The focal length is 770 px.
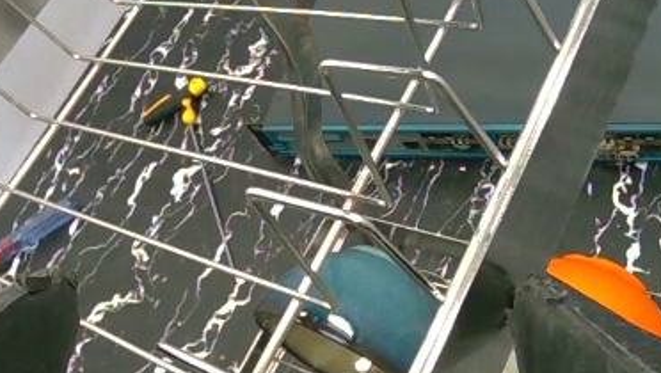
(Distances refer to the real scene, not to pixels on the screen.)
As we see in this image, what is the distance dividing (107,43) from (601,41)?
2.936 ft

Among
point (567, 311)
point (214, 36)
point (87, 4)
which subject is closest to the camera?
point (567, 311)

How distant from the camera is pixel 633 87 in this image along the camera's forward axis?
535 millimetres

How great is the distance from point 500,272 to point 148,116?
0.718 metres

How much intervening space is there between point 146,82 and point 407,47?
13.69 inches

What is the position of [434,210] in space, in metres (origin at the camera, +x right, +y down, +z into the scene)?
(0.081, 0.019, 0.603)

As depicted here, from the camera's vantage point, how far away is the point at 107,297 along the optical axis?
709mm

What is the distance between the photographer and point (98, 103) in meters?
0.895

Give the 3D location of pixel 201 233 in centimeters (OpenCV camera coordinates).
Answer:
(-11.7, 4.3, 70.3)

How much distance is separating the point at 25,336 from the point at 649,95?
0.491m

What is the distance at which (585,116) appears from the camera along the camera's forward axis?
156 millimetres

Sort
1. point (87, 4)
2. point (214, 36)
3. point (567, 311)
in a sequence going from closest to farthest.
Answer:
point (567, 311), point (214, 36), point (87, 4)

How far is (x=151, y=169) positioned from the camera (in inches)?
30.84

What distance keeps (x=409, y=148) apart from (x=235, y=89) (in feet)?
0.790

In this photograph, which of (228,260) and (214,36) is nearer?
(228,260)

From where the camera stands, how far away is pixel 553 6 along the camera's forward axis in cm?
60.8

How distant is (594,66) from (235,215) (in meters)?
0.558

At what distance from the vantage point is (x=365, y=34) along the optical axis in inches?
27.26

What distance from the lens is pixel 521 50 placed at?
0.598 meters

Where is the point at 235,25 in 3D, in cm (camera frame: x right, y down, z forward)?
(-10.5, -17.8, 85.6)

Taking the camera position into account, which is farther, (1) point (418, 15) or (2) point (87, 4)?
(2) point (87, 4)

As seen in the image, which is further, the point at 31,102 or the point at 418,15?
the point at 31,102

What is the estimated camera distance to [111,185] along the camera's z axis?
0.800m
